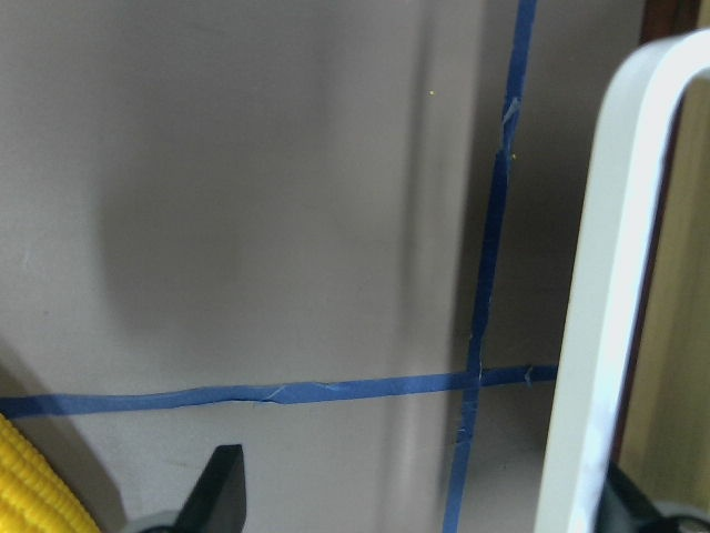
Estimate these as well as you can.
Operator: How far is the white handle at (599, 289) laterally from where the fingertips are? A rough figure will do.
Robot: Right: 5 cm
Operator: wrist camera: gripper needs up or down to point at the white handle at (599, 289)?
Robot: Up
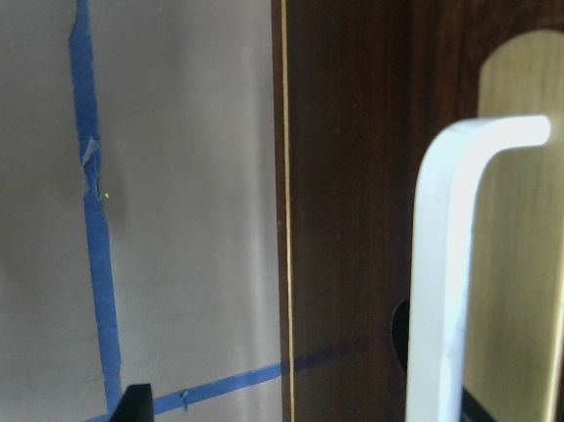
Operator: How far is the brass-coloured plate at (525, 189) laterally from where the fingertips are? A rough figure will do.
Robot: Right: 7 cm
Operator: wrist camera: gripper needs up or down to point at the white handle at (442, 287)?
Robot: Up
